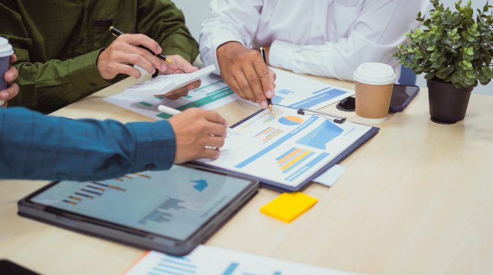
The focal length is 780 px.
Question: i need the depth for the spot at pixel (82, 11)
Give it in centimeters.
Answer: ~148.2 cm

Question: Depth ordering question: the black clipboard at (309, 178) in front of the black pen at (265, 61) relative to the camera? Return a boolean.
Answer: true

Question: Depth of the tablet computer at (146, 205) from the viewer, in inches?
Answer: ~38.9 in

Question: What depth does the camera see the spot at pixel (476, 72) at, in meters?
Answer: ~1.160 m

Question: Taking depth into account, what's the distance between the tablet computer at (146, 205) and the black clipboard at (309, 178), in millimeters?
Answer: ~224 mm

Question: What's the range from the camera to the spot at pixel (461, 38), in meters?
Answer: ~1.158 m

